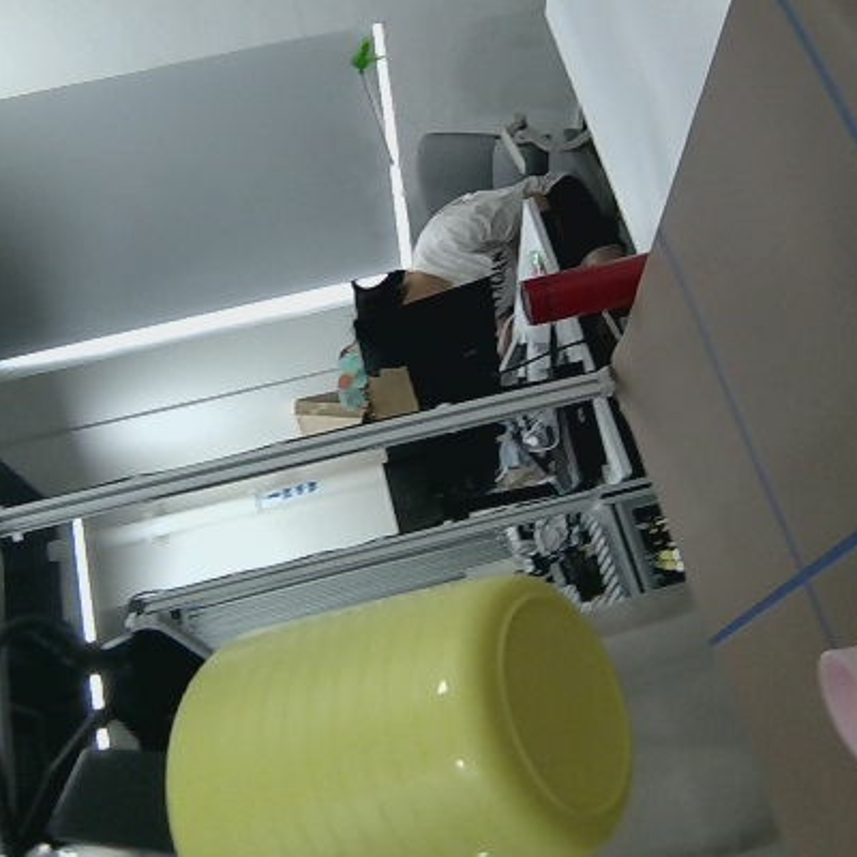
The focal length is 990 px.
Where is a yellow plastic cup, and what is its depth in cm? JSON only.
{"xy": [446, 718], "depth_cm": 21.9}
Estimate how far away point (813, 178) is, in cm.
73.2
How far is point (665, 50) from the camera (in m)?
1.23
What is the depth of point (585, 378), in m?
1.42
